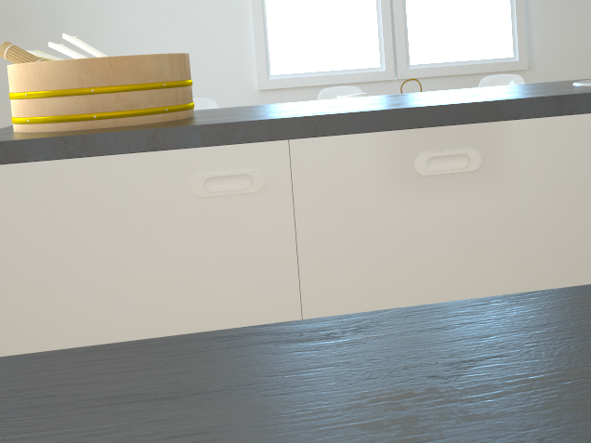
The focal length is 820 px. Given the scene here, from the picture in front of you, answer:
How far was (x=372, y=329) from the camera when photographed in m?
0.29

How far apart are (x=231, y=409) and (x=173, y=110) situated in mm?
1481

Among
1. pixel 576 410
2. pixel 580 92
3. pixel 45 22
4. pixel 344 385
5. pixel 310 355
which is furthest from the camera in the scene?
pixel 45 22

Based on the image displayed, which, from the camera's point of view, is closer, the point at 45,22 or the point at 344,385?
the point at 344,385

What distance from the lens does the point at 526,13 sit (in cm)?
556

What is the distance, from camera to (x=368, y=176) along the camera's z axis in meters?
1.54

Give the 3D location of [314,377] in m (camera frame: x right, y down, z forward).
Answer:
(0.01, 0.05, 0.26)

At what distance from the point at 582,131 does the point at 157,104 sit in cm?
84

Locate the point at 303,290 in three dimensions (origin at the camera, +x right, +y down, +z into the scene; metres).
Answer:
(0.02, 0.13, 1.56)

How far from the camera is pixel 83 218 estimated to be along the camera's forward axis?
1485 millimetres

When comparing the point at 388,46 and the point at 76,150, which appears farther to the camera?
the point at 388,46

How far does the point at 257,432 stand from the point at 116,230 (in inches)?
51.6

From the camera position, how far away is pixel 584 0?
559 centimetres

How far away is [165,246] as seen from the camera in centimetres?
151

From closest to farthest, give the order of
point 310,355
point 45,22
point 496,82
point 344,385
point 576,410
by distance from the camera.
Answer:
point 576,410
point 344,385
point 310,355
point 496,82
point 45,22

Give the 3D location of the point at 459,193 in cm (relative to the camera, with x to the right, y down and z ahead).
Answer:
(31, -5, 156)

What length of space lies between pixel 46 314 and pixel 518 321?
4.36ft

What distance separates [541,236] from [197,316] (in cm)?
67

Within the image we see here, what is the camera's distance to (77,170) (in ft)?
4.82

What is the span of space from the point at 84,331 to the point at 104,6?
13.5 ft

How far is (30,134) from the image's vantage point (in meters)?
1.58

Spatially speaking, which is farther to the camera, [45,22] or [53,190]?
[45,22]

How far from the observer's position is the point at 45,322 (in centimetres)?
151
